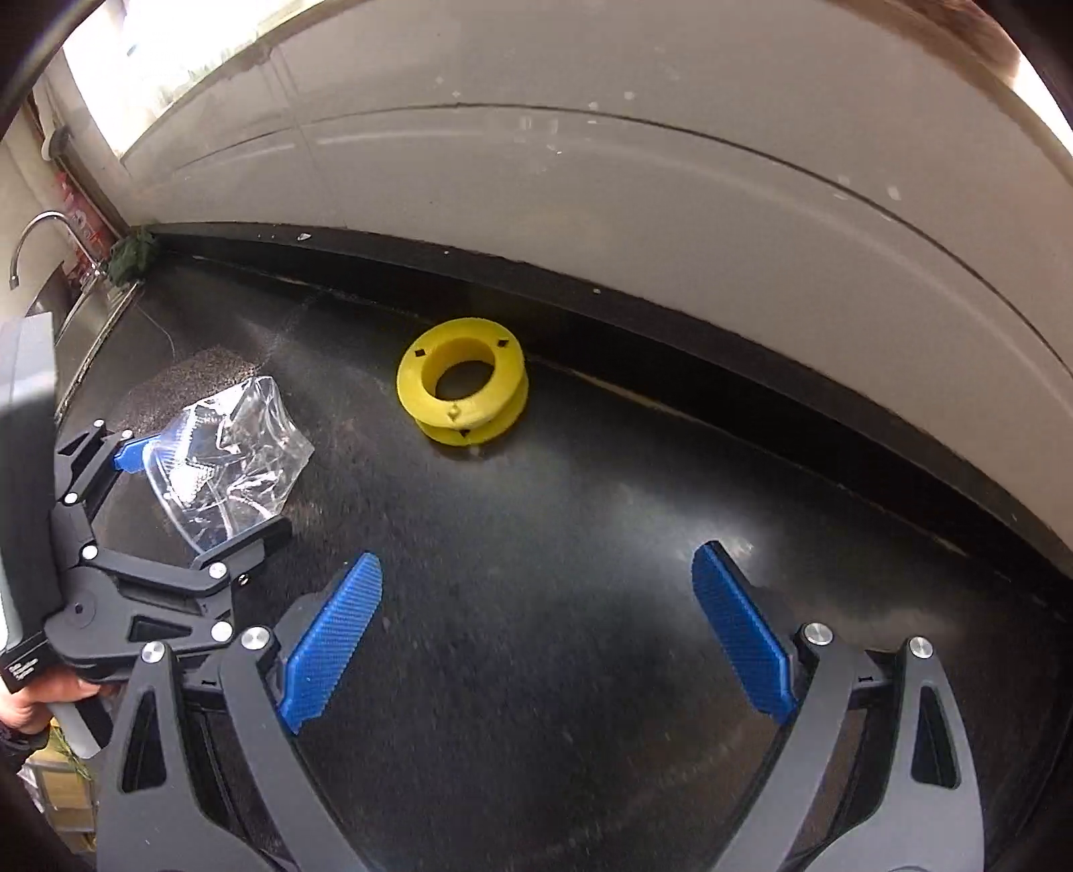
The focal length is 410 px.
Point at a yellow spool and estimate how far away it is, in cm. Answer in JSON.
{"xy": [475, 419], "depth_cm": 16.2}
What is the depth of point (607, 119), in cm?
9.2
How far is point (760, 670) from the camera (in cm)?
6.8
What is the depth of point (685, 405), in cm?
17.0
